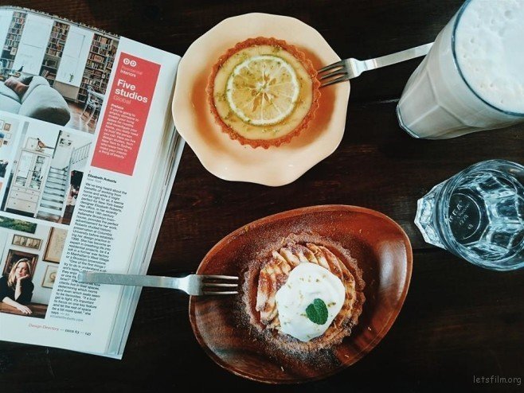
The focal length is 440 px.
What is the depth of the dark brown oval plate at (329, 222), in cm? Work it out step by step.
Opposite edges: (190, 297), (406, 297)
True size: about 17.8 cm
Apparent size = 406 - 190 = 216 px
Depth = focal length * true size / apparent size = 440 * 17.8 / 216 = 36.3 cm
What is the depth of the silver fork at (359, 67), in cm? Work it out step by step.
Opposite edges: (318, 80), (433, 42)
True size: about 10.0 cm
Apparent size = sqrt((433 - 318)^2 + (80 - 42)^2) = 121 px
Depth = focal length * true size / apparent size = 440 * 10.0 / 121 = 36.4 cm
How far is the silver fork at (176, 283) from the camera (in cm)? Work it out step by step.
Opposite edges: (78, 281), (238, 286)
True size: about 13.0 cm
Apparent size = sqrt((238 - 78)^2 + (286 - 281)^2) = 160 px
Depth = focal length * true size / apparent size = 440 * 13.0 / 160 = 35.8 cm
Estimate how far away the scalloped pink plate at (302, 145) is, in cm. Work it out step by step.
Opposite edges: (172, 99), (349, 99)
True size: about 14.5 cm
Apparent size = 349 - 172 = 177 px
Depth = focal length * true size / apparent size = 440 * 14.5 / 177 = 36.0 cm
